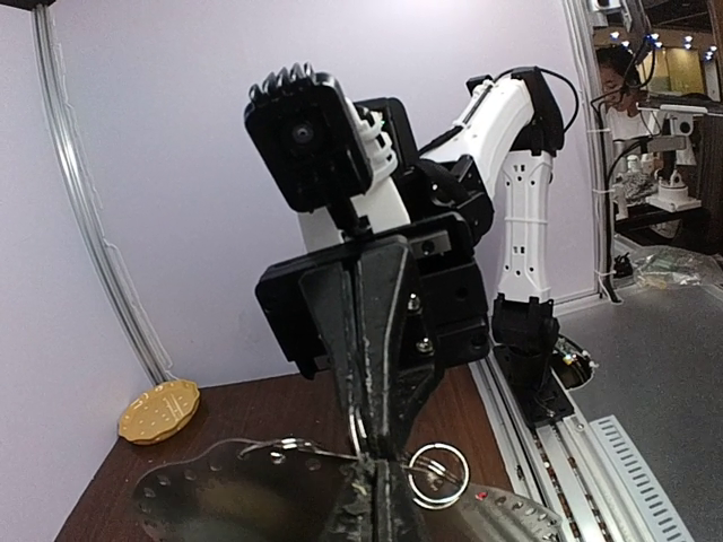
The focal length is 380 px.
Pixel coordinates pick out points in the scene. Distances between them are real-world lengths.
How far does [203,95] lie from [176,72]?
7.7 centimetres

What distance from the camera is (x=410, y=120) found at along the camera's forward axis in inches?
23.53

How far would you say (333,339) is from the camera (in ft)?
0.411

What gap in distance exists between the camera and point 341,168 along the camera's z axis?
132 mm

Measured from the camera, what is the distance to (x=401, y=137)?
9.38 inches

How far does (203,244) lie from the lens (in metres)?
0.687

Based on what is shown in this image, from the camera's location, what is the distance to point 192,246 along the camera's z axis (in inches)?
27.09

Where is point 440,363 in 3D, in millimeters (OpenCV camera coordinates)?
(29, 35, 161)

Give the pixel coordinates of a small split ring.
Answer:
(435,472)

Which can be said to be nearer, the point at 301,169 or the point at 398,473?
the point at 398,473

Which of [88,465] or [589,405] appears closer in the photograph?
[589,405]

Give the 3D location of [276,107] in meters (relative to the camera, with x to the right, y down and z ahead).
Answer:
(-0.032, -0.058, 0.115)

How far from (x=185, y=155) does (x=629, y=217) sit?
1219mm

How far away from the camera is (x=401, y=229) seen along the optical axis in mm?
170

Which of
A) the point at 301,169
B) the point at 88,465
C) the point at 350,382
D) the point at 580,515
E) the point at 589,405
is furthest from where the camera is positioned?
the point at 88,465

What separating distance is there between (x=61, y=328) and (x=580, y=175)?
1.019 metres

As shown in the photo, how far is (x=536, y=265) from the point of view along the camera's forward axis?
44.3cm

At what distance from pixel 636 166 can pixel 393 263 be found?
1.207 meters
